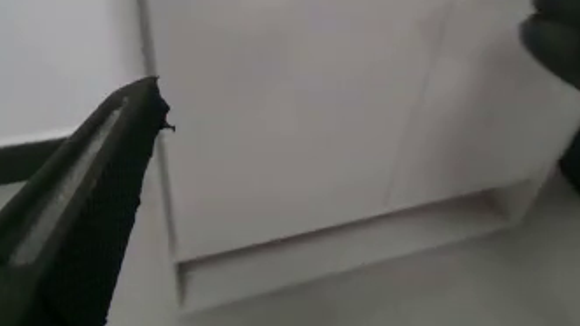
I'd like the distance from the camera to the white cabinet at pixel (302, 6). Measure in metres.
0.379 metres
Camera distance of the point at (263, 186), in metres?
0.525 metres
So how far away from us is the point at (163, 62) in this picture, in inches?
14.8 inches
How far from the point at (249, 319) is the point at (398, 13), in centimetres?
41.5 centimetres
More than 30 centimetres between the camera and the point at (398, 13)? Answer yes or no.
yes
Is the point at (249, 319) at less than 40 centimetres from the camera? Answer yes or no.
no
